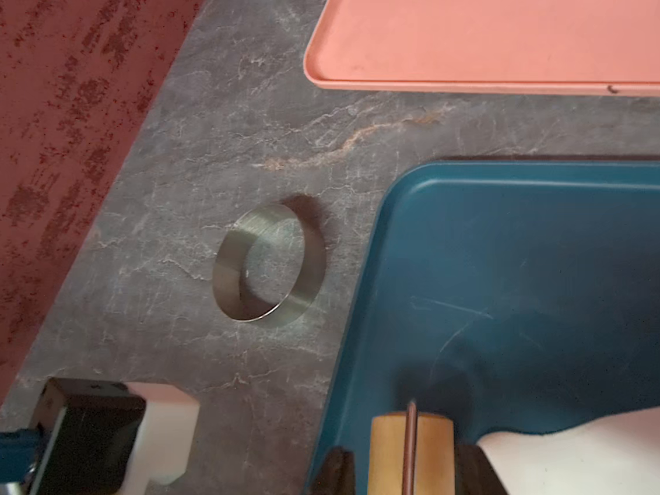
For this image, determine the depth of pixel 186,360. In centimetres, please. 33.1 cm
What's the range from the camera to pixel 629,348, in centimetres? 15.9 cm
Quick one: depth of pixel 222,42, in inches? 18.4 in
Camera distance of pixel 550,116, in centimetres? 22.1 cm
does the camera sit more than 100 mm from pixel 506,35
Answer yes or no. yes
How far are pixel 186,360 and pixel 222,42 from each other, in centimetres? 32.4 cm
